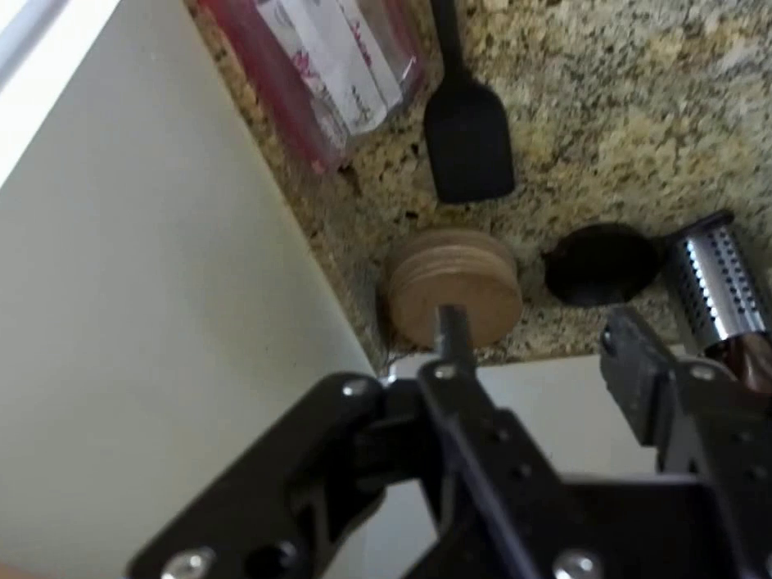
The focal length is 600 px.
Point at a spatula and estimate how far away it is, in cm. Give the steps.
Location: (468, 134)
Edges: (426, 104), (497, 95)
Apparent span = √((497 − 426)² + (104 − 95)²) = 72 px
Actual span ≈ 7.8 cm
Distance from the camera = focal length × actual span / apparent span = 600 × 7.8 / 72 = 65.0 cm
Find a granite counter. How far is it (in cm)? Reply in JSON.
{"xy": [665, 107], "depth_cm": 67.1}
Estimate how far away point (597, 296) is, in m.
0.884
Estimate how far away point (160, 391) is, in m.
0.385
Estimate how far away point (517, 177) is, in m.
0.746
